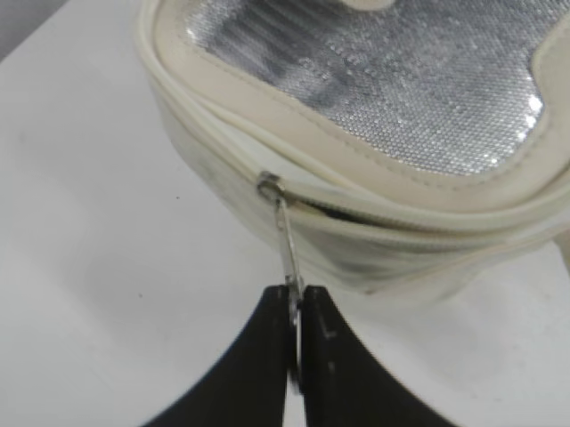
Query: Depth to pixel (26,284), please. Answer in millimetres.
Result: Estimated at 283 millimetres.
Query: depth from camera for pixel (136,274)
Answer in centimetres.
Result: I'd say 27.2 centimetres.
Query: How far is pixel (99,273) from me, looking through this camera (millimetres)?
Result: Looks like 277 millimetres.
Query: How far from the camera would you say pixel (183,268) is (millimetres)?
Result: I'd estimate 268 millimetres.
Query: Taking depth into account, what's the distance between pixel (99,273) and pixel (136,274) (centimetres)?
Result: Roughly 2.5 centimetres in a straight line.
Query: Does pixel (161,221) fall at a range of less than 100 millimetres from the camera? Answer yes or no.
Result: No.
